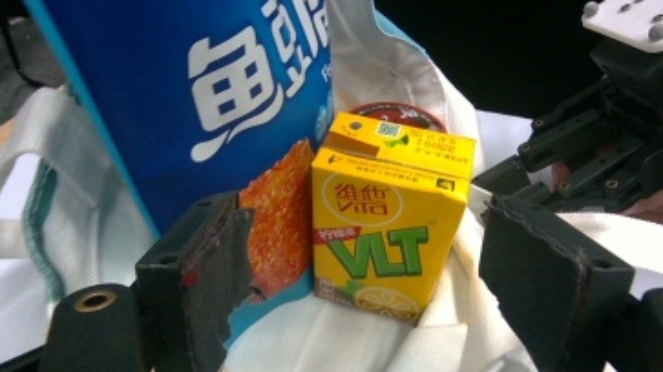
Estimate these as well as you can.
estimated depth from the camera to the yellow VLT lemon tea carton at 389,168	15.8 cm.
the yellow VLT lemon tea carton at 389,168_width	6.0 cm.
